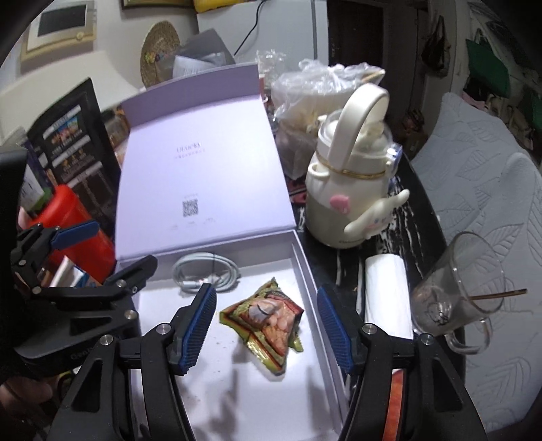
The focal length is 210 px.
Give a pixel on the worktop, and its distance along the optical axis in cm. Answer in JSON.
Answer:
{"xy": [420, 217], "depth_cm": 29.0}

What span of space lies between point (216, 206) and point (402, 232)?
27.2 centimetres

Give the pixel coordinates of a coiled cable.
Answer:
(207, 271)

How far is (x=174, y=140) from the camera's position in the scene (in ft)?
0.827

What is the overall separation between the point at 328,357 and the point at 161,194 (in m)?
0.253

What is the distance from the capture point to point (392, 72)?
200.8 centimetres

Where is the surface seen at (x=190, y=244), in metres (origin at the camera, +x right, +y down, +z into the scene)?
(-0.083, 0.014, 0.215)

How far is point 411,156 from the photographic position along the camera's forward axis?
5.403ft

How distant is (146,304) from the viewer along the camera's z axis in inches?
9.00

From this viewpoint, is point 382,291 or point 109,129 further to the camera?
point 109,129

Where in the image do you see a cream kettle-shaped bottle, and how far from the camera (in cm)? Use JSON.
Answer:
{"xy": [352, 190], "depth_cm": 18.4}

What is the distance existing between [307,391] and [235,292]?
0.138 m

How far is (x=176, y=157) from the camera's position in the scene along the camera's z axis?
244mm

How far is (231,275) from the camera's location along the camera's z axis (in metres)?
0.236

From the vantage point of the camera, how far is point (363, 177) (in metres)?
0.176

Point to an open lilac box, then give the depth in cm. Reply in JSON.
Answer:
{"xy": [203, 164], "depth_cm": 24.0}

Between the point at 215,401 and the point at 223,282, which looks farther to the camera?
the point at 223,282

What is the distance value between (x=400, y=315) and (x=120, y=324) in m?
0.238

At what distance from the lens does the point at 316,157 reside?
0.206m

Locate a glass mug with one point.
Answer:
[454,299]

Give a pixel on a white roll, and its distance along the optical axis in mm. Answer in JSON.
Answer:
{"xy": [386, 292], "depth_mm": 194}

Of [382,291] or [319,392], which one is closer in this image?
[319,392]

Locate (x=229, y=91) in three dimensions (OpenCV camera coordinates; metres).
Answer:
(-0.056, -0.211, 0.260)
